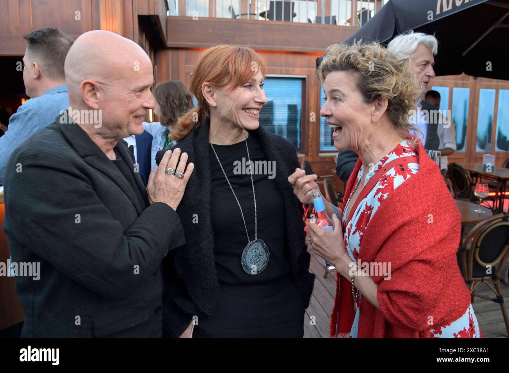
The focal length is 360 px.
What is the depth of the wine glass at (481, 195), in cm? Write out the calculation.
Edges: (483, 183), (478, 213)
Real size ≈ 34.9 cm
Size in pixels = √((483 − 478)² + (213 − 183)²) = 30 px
Depth = focal length × real size / size in pixels = 360 × 34.9 / 30 = 418.8 cm
